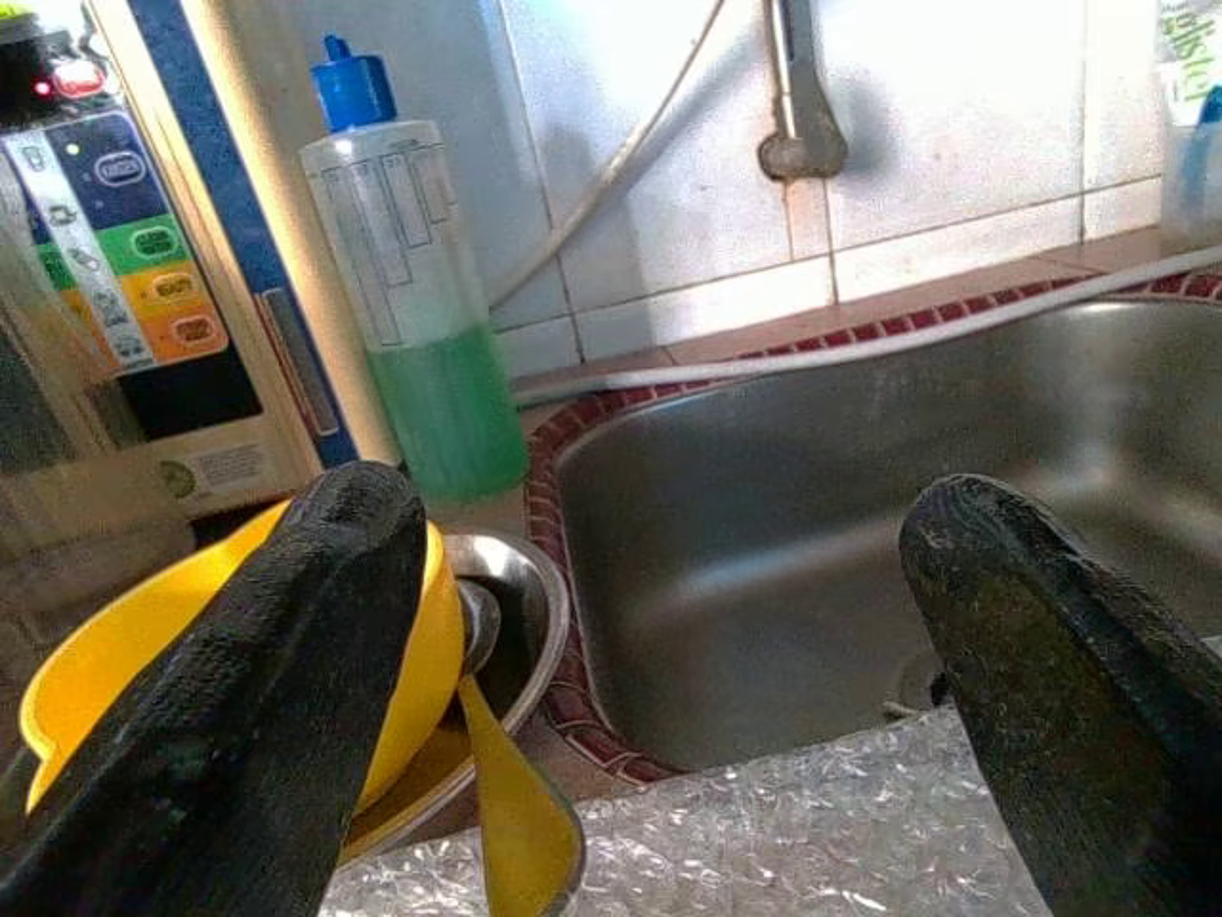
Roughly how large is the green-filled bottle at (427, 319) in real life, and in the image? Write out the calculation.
True span ≈ 20.7 cm
Endpoints: (334, 37), (485, 494)
Span in the image = √((485 − 334)² + (494 − 37)²) = 481 px
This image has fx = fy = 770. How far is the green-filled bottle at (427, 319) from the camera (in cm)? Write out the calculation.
Distance from the camera = focal length × true span ÷ span in the image = 770 × 20.7 ÷ 481 = 33.1 cm
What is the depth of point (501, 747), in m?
0.166
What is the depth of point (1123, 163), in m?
0.554
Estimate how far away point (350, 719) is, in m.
0.078
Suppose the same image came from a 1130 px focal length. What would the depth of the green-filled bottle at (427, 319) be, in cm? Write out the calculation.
Distance from the camera = focal length × true span ÷ span in the image = 1130 × 20.7 ÷ 481 = 48.6 cm
